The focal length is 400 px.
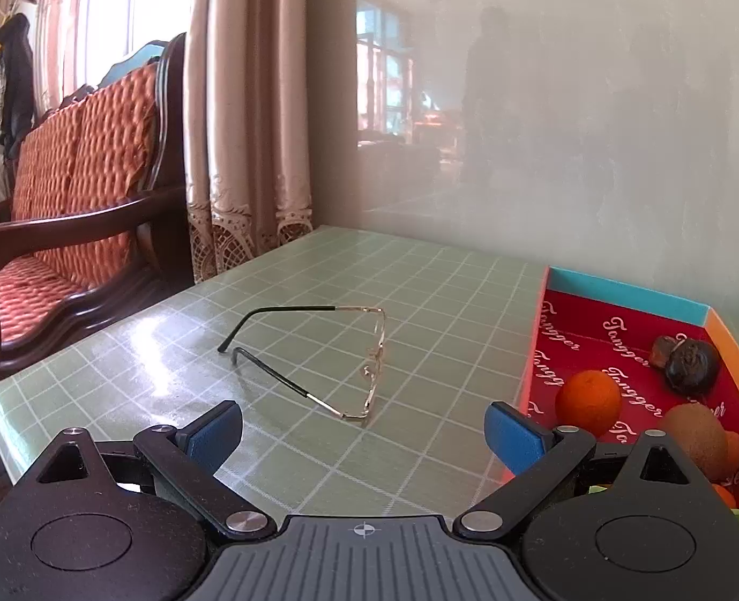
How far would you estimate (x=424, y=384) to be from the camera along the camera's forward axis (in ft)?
0.862

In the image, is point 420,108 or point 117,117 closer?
point 420,108

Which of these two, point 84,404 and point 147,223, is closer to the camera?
point 84,404

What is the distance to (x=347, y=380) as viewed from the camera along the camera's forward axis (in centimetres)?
26.6

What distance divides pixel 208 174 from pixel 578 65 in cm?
55.2

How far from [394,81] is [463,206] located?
21.7 cm

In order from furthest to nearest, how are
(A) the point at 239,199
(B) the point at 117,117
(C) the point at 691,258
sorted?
(B) the point at 117,117 > (A) the point at 239,199 > (C) the point at 691,258

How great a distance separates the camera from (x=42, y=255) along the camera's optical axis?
3.415ft

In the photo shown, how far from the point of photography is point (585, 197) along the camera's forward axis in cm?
46.2

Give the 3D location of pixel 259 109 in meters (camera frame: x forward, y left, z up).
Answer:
(0.562, 0.172, 0.300)

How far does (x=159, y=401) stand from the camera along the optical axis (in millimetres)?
232

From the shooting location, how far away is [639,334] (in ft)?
0.952

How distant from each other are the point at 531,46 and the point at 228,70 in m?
0.425

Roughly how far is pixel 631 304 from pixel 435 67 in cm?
41.5

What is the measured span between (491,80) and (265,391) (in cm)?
47.8

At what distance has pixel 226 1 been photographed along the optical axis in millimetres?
443

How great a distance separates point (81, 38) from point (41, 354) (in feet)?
5.238

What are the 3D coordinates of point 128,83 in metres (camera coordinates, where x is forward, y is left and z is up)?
(0.650, 0.513, 0.468)

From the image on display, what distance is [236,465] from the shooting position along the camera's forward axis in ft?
0.628

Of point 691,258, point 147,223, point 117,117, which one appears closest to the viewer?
point 691,258

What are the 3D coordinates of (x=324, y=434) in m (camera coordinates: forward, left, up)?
(0.217, 0.025, -0.076)

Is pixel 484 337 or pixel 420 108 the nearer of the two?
pixel 484 337

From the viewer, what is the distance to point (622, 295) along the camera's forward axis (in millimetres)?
290
